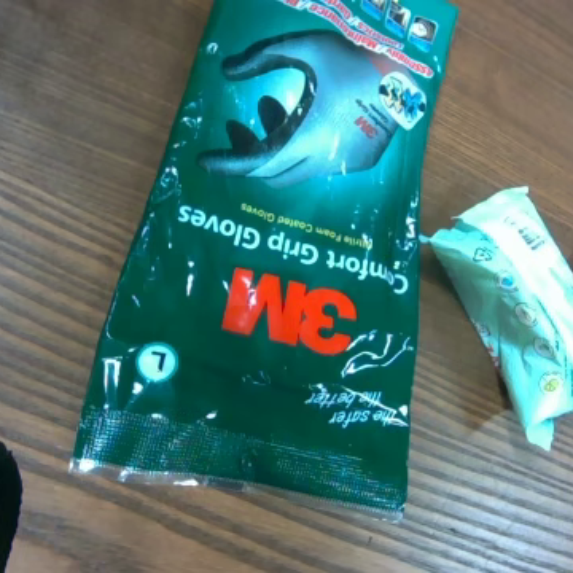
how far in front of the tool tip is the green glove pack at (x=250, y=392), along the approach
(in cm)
It's 10.2 cm.
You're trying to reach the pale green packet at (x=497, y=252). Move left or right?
Right, no doubt.
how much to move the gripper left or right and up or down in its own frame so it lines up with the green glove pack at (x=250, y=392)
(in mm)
Aligning the claw with the green glove pack at (x=250, y=392) in the gripper's frame takes 24 mm to the left and 61 mm down.
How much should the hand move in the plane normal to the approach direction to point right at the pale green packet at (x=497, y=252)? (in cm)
You'd move 9.3 cm to the right and 2.4 cm down.
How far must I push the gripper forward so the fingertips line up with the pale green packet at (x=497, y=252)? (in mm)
166 mm or so.
